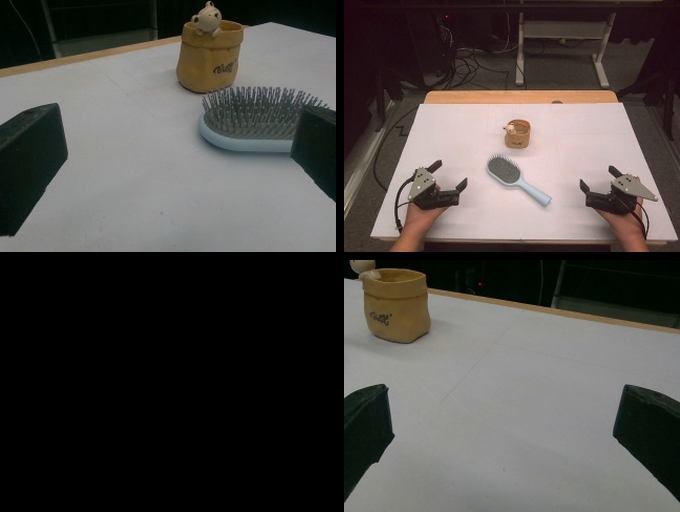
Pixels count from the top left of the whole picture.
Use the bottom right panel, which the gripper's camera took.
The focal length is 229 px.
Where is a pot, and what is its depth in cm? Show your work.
Pixel: (398, 304)
Edges: (364, 303), (426, 297)
Apparent span = sqrt((426 - 364)**2 + (303 - 297)**2) = 62 px
True span ~ 7.8 cm
Depth = focal length * true span / apparent span = 229 * 7.8 / 62 = 28.8 cm
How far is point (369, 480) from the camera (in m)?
0.147
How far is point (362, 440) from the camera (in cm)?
7.1
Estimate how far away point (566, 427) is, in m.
0.187
